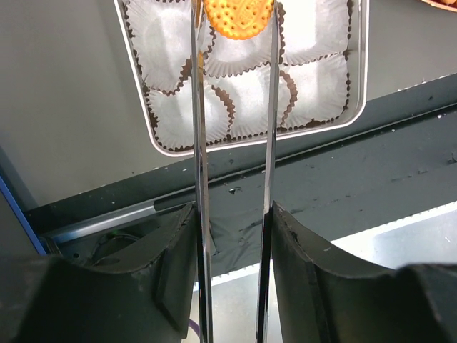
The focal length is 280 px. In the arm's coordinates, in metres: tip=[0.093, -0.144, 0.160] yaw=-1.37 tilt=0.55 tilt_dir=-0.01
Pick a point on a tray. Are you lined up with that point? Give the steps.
Tray: at (355, 53)
Going straight down, the gripper lands at: (217, 143)
Gap right in the image ≈ 0.117 m
Gap up in the image ≈ 0.082 m
Image right, in the arm's axes = (cos(yaw), sin(yaw)) = (cos(-1.37), sin(-1.37)) = (0.199, -0.980)
Image up, in the arm's axes = (-sin(yaw), cos(yaw)) = (0.980, 0.199)
Move = gap right × image right + gap up × image up = 0.117 × (0.199, -0.980) + 0.082 × (0.980, 0.199) = (0.104, -0.098) m
Target = tip + move = (0.093, -0.144) + (0.104, -0.098) = (0.197, -0.242) m
Distance to move = √(0.104² + (-0.098)²) = 0.143 m
Lined up (within 0.02 m)? 0.143 ≥ 0.02, so no
